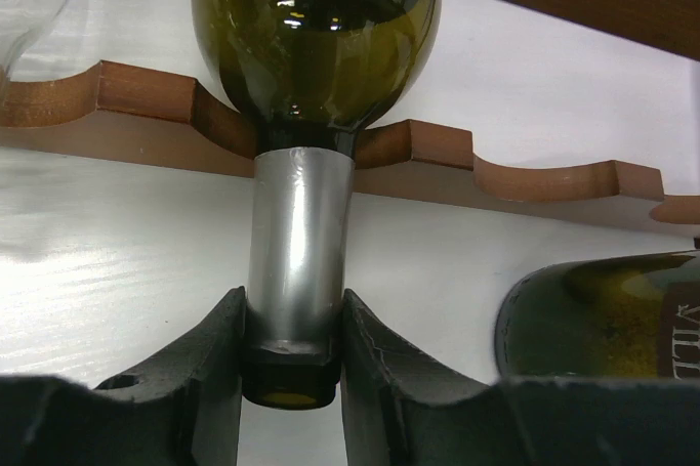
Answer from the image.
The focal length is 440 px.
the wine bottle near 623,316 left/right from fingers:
0.109 m to the right
